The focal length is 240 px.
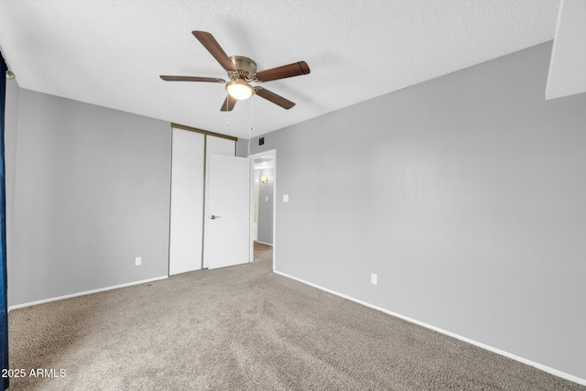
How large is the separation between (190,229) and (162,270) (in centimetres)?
76

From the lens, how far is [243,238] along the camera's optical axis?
4.65 metres

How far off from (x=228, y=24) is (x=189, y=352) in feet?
8.53

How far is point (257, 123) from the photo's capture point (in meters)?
3.92

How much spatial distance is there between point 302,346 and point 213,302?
1351 mm

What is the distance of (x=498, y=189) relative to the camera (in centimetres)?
206

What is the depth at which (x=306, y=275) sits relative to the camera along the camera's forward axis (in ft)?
12.1

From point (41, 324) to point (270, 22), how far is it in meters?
3.50

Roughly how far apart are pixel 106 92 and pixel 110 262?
223 cm

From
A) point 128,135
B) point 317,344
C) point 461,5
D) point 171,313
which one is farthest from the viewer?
point 128,135

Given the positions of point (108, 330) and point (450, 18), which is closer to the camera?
point (450, 18)

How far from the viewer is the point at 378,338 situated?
2.20m

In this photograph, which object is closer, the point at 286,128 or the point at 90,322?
the point at 90,322

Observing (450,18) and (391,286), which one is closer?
(450,18)

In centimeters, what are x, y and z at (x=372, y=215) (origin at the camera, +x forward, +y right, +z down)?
(290, 97, 25)

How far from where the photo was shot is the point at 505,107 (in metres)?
2.04

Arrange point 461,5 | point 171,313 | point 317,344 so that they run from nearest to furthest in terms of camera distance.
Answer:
point 461,5 < point 317,344 < point 171,313

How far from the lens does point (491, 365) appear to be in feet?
6.08

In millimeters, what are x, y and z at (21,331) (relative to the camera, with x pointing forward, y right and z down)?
(2227, -2540, 1268)

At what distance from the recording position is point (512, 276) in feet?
6.48

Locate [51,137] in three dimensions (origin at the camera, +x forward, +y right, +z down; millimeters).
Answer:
(2939, -2980, -713)

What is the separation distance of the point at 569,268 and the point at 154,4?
3496mm

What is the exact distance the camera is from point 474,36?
185 centimetres
